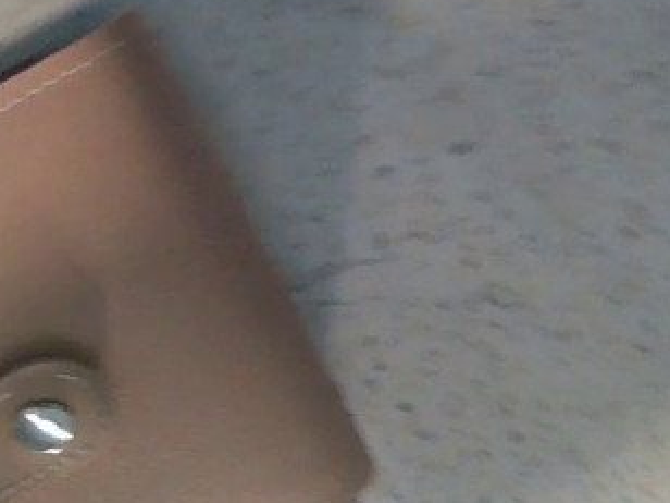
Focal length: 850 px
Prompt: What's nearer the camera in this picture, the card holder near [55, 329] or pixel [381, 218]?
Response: The card holder near [55, 329], I think.

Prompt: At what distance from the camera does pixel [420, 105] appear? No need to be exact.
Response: Close to 18 cm.

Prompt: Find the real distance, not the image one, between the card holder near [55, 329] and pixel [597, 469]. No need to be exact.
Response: Approximately 15 cm.

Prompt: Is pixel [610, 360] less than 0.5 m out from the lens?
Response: Yep.

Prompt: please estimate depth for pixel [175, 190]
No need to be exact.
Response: Looks like 14 cm.

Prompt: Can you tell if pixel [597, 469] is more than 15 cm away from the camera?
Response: Yep.

